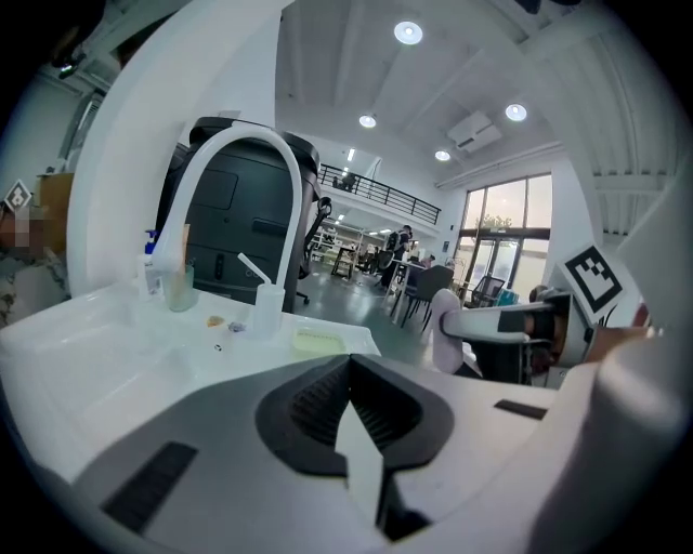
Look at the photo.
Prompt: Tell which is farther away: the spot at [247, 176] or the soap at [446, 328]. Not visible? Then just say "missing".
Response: the spot at [247, 176]

